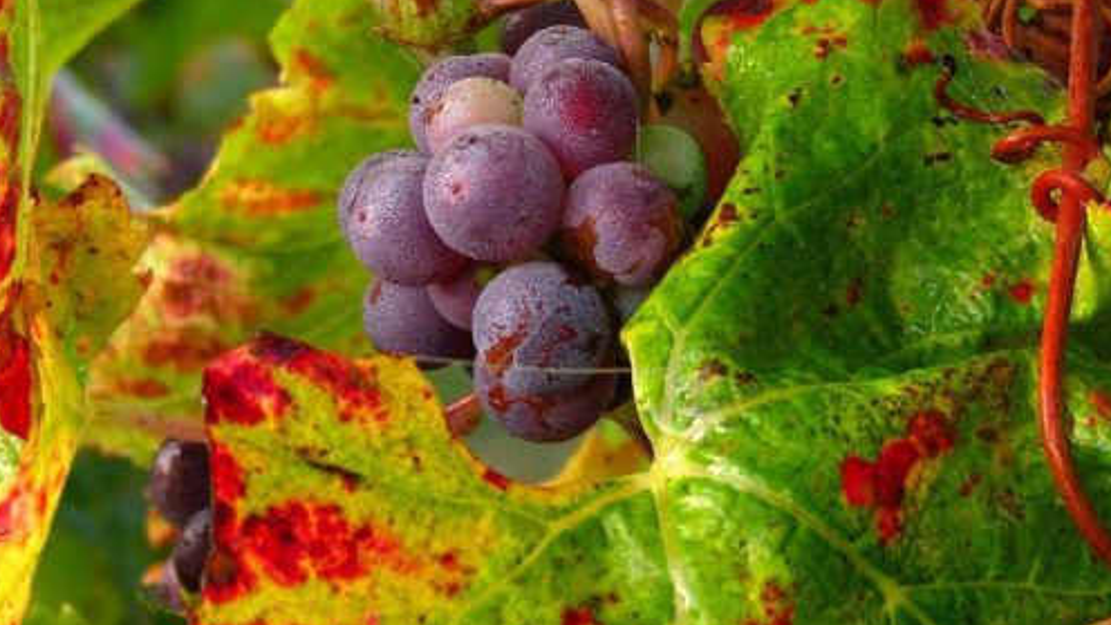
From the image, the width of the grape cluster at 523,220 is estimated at 4.1 centimeters.
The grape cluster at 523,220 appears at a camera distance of 27.7 centimeters.
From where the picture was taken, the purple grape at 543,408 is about 28.0 centimeters away.
